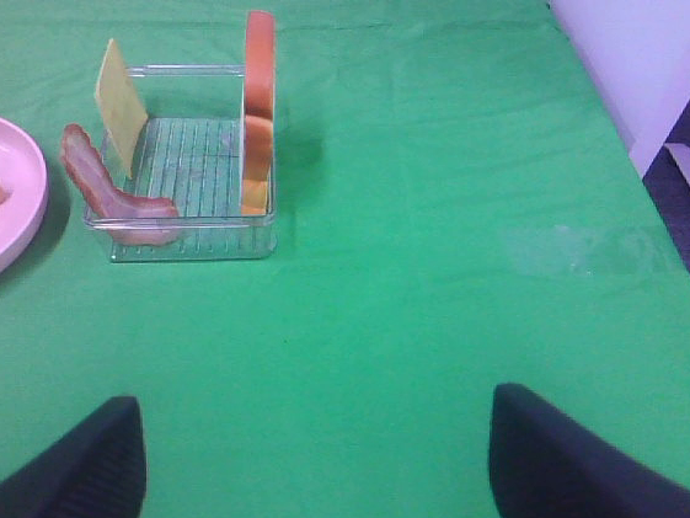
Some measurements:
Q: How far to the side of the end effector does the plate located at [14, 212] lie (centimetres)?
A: left by 21.7
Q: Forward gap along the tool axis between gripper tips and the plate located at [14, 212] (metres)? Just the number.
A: 0.360
